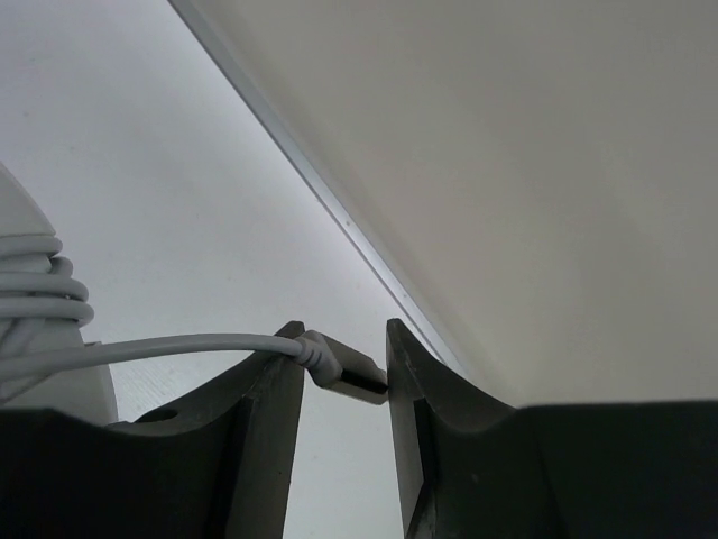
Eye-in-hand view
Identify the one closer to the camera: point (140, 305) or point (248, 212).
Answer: point (140, 305)
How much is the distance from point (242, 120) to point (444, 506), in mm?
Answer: 543
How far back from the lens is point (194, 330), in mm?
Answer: 442
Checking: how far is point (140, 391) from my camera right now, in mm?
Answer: 403
